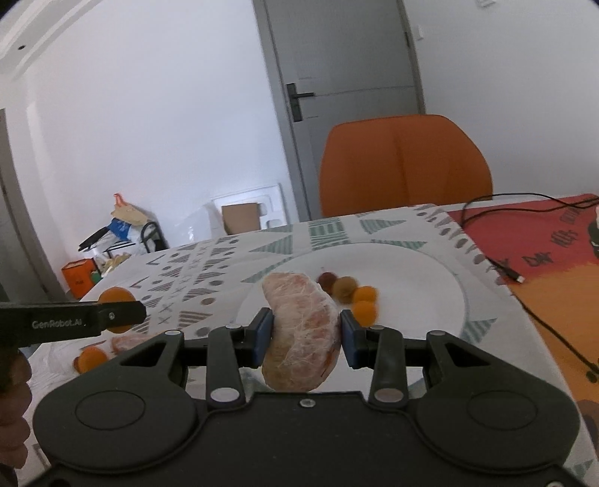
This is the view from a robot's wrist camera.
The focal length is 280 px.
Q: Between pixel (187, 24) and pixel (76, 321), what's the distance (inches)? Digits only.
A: 77.0
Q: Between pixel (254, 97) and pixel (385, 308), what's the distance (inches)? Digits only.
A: 62.6
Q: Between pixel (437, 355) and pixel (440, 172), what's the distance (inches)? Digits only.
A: 29.0
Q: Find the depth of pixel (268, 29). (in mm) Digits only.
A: 1264
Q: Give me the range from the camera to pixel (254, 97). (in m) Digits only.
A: 1.477
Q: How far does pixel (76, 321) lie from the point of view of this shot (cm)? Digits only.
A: 11.3
